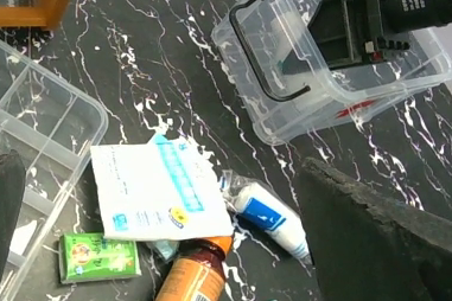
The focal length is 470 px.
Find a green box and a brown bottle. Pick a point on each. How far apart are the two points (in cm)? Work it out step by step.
Green box: pixel (89, 257), depth ~ 34.9 cm
Brown bottle: pixel (193, 283), depth ~ 35.2 cm
Difference across the image ~ 8.1 cm
Depth difference = 35.2 - 34.9 = 0.3 cm
Total distance = sqrt(difference across the image**2 + depth difference**2) = sqrt(8.1**2 + 0.3**2) = 8.1 cm
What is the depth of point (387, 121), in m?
0.620
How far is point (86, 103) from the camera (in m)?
0.409
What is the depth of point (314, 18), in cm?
42.8
